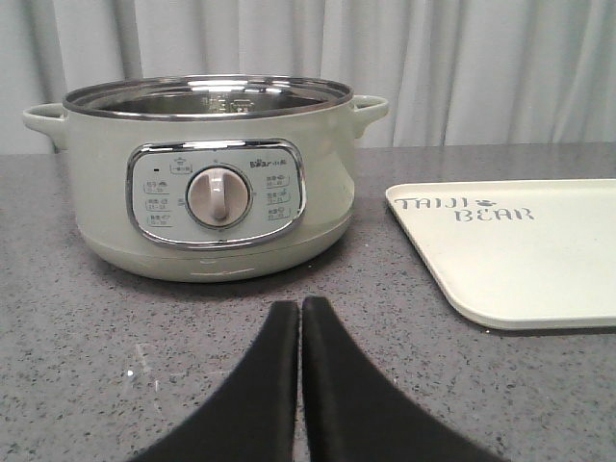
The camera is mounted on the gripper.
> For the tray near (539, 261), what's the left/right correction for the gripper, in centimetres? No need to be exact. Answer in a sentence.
The arm's lateral step to align the jaws with the tray near (539, 261) is 20cm to the right.
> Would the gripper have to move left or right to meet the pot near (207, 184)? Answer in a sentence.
To center on the pot near (207, 184), the arm must translate left.
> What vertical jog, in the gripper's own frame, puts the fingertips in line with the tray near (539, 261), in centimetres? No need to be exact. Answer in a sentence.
The up/down offset of the tray near (539, 261) from the tool axis, in gripper coordinates, is 11cm down.
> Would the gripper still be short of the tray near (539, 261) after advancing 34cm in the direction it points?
no
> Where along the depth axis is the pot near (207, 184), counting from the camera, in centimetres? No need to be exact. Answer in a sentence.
Looking through the camera, the pot near (207, 184) is about 31cm away.
